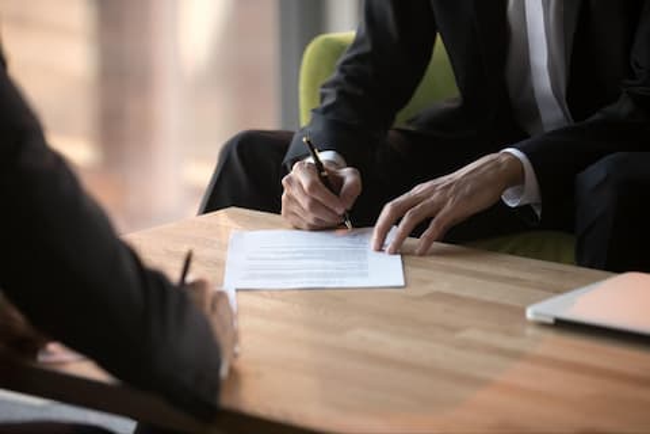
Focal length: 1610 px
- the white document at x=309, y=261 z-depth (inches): 73.6
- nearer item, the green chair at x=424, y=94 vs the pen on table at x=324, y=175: pen on table
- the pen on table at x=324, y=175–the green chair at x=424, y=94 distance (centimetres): 60.8
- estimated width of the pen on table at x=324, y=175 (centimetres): 1.2
